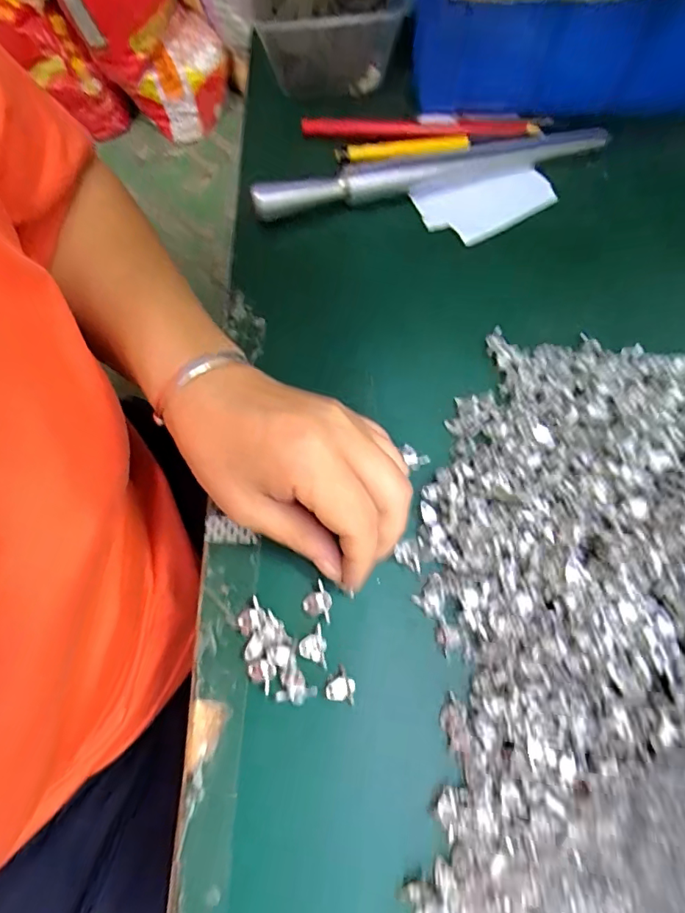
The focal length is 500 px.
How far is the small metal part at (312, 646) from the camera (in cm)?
24.0
